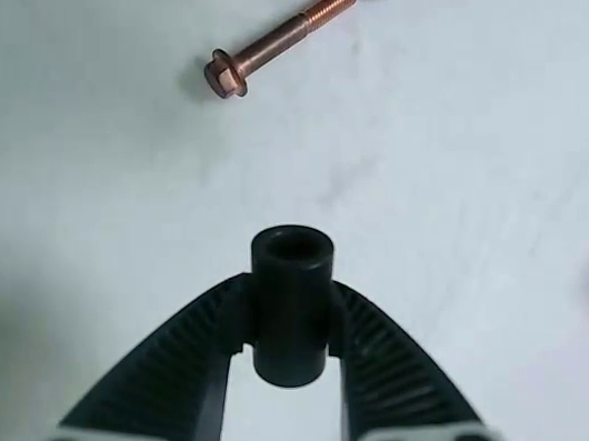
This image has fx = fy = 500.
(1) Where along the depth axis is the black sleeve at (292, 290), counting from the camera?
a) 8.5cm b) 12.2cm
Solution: b
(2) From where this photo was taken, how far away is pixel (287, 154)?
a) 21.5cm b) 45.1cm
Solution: a
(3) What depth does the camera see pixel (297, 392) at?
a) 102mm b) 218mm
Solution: b
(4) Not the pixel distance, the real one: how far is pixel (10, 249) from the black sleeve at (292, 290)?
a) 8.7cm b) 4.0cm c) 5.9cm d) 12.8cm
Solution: d
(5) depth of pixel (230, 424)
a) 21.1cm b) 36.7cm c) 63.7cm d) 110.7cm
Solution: a
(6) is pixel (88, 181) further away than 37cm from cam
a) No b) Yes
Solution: a
